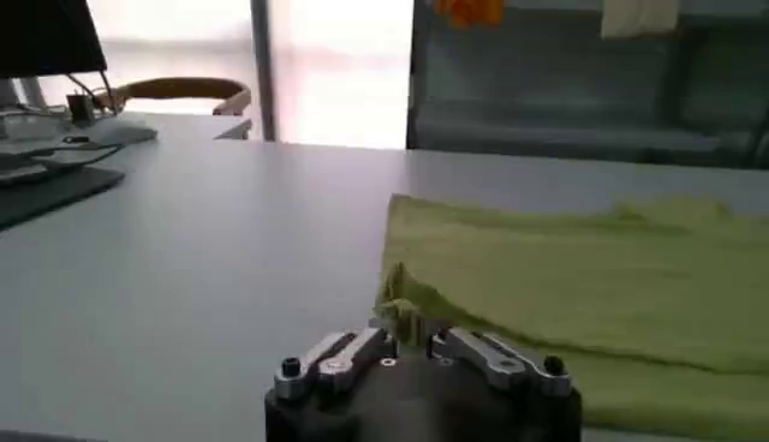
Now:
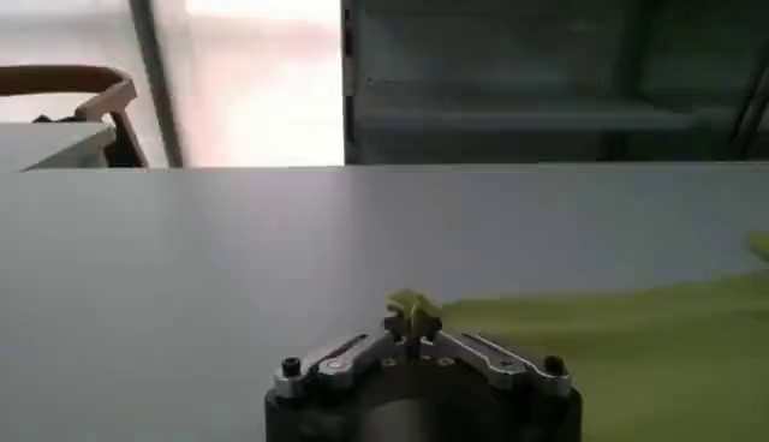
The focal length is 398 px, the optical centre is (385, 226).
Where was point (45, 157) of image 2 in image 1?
[220, 134]
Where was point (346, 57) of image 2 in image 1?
[412, 74]
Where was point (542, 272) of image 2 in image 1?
[490, 200]
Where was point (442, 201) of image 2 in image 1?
[450, 169]
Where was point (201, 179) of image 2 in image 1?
[309, 149]
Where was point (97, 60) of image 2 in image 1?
[225, 75]
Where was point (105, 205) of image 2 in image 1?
[260, 157]
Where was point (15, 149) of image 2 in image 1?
[203, 129]
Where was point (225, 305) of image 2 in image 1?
[324, 197]
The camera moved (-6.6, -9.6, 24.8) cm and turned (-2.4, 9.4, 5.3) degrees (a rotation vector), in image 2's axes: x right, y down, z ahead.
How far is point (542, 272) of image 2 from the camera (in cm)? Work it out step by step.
Same point in image 1: (490, 200)
Lens distortion: small
Corrected for the turn = (490, 200) rotated by (2.4, -9.4, -5.3) degrees = (419, 178)
Shift in x = 419 − 542 = -123 px
Pixels from centre = 419 − 385 = 34 px
Depth = (focal length × move right − pixels from centre × move ahead) ÷ shift = (398 × (-6.6) − 34 × 24.8) ÷ (-123) = (-2626.8 − 843.2) ÷ (-123) = -3470 ÷ (-123) = 28.2 cm
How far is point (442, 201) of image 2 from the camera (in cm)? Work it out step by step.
Same point in image 1: (450, 169)
Lens distortion: small
Corrected for the turn = (450, 169) rotated by (2.4, -9.4, -5.3) degrees = (378, 150)
Shift in x = 378 − 442 = -64 px
Pixels from centre = 378 − 385 = -7 px
Depth = (focal length × move right − pixels from centre × move ahead) ÷ shift = (398 × (-6.6) − (-7) × 24.8) ÷ (-64) = (-2626.8 − (-173.6)) ÷ (-64) = -2453.2 ÷ (-64) = 38.3 cm
